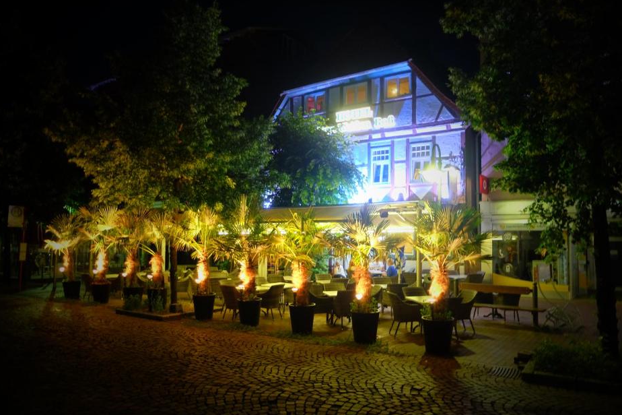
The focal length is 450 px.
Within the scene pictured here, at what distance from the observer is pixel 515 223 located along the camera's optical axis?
51.7 ft

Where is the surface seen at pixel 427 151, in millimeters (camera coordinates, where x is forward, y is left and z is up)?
(18468, -4806, 2283)

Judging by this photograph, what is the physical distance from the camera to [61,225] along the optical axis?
50.4 ft

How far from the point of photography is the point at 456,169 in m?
10.9

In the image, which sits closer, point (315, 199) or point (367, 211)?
point (367, 211)

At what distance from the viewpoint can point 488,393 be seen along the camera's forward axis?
5.45 m

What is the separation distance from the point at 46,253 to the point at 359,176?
16011 millimetres

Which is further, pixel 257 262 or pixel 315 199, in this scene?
pixel 315 199

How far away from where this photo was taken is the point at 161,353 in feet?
24.4

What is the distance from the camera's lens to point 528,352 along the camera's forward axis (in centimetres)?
690

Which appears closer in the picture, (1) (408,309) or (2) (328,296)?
(1) (408,309)

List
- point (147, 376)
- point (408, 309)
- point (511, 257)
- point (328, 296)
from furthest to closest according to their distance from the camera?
1. point (511, 257)
2. point (328, 296)
3. point (408, 309)
4. point (147, 376)

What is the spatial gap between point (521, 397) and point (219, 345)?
502cm

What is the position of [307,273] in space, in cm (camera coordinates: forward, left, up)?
(922, 8, -137)

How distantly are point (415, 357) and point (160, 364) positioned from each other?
3.96 metres

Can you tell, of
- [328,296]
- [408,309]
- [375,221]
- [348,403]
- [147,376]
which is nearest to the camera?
[348,403]

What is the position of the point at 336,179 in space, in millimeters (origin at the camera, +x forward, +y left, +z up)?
(18967, -1068, 1178)

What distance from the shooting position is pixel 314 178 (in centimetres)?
1926

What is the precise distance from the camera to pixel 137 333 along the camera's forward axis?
9.08m

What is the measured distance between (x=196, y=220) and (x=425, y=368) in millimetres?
6834

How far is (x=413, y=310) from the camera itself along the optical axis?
8768 mm

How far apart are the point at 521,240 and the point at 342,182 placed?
7.29 metres

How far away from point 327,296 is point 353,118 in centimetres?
1152
